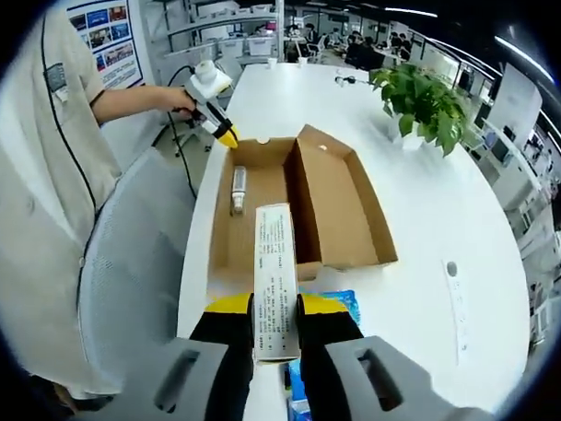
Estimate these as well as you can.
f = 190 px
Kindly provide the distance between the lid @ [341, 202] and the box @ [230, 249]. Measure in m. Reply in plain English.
Around 0.230 meters.
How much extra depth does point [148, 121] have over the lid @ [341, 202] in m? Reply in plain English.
It's 1.225 meters deeper.
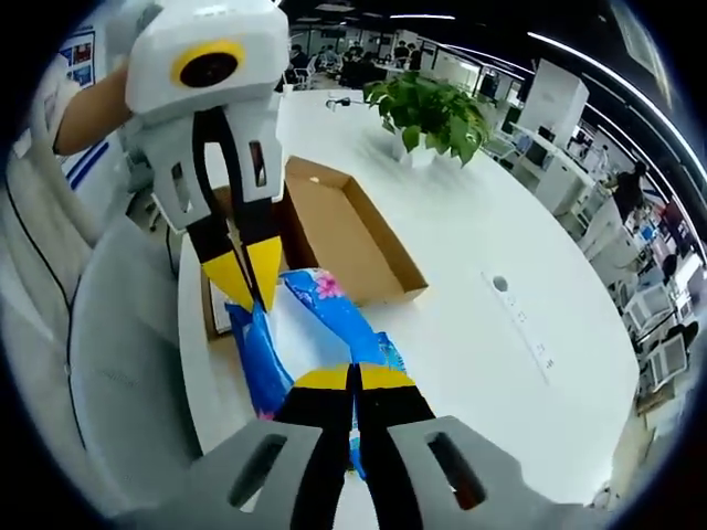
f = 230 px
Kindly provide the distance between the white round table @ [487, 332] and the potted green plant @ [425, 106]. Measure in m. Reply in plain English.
Around 0.529 meters.
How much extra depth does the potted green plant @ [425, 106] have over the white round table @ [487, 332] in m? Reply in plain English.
It's 0.119 meters deeper.
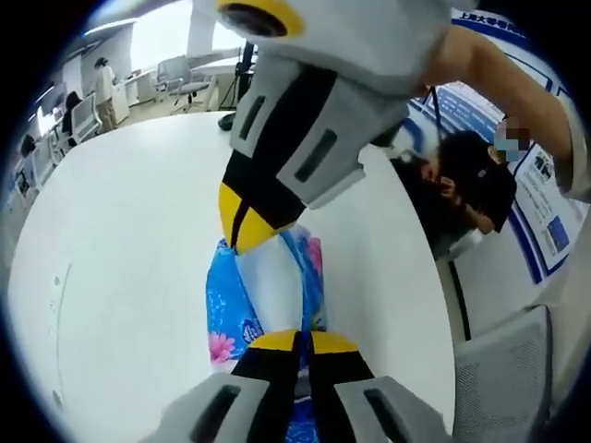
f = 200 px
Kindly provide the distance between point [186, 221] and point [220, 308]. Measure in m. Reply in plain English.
Around 0.137 meters.
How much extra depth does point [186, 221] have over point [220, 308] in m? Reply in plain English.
It's 0.080 meters deeper.
